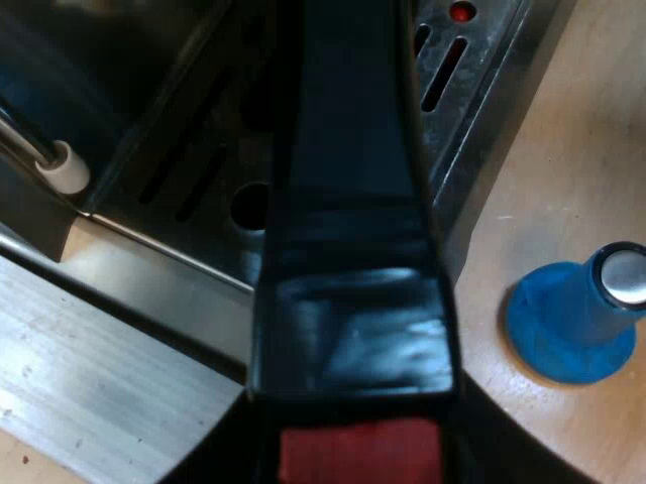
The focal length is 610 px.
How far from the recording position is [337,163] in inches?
3.25

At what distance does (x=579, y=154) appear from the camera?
0.942 feet

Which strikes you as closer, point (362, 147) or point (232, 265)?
point (362, 147)

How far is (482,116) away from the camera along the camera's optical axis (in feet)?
0.77

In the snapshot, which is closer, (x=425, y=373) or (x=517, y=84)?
(x=425, y=373)

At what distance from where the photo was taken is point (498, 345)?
0.851 ft

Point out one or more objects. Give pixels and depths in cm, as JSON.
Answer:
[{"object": "blue tamper", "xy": [575, 318], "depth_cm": 21.9}]

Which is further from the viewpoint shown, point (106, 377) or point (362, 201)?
point (106, 377)

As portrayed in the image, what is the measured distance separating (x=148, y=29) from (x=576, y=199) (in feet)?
0.64

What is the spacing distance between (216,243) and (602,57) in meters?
0.21

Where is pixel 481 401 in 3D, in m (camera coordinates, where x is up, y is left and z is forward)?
(-0.022, -0.023, 0.093)

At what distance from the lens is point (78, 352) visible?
21.6cm

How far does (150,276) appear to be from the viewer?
0.22 m

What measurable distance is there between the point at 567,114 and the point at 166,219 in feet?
0.64

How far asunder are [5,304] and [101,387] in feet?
0.16

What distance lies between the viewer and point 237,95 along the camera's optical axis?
242 millimetres

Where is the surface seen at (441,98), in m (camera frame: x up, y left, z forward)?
(0.062, -0.043, 0.237)

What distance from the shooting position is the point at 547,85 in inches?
11.84
